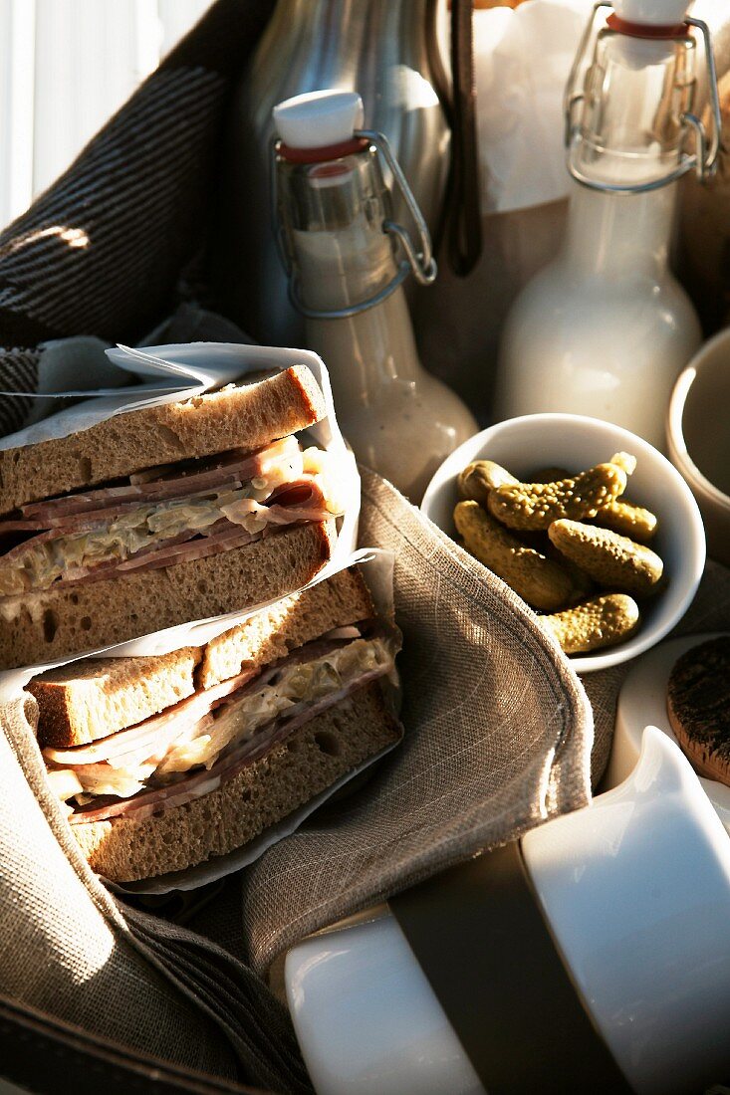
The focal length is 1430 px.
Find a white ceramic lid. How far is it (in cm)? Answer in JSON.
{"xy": [318, 118], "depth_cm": 40.4}
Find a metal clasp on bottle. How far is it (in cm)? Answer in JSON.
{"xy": [391, 228], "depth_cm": 43.6}
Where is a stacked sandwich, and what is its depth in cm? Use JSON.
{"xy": [216, 730], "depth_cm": 38.8}
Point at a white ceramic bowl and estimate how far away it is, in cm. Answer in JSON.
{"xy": [642, 491], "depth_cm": 42.7}
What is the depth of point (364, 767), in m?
0.400
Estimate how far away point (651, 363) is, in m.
0.456
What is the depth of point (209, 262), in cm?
50.1
